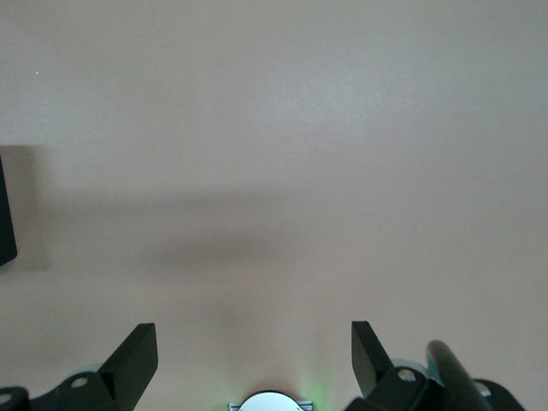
Question: Does the gap between the lens and pixel (346,98) exceed 30 centimeters?
Answer: yes

Question: Pick the nearer of pixel (211,137) and pixel (325,378).
Answer: pixel (211,137)

Question: Find the depth of pixel (387,44). Measure in cm.
Answer: 57.8 centimeters

Question: In this picture, how far from the camera is pixel (134,342) in cm?
Answer: 13.0 centimeters

Question: Say the depth of pixel (436,35). Measure in cm.
Answer: 57.2 centimeters

Question: depth from camera for pixel (157,263)
Measure in cm.
Answer: 66.9 centimeters

Question: Report the point-to-point distance between pixel (436,35) and pixel (157,263). Measure in cm.
Answer: 67.0 centimeters

Question: How far from pixel (134,342) is pixel (325,378) in cm?
Answer: 68.6 centimeters

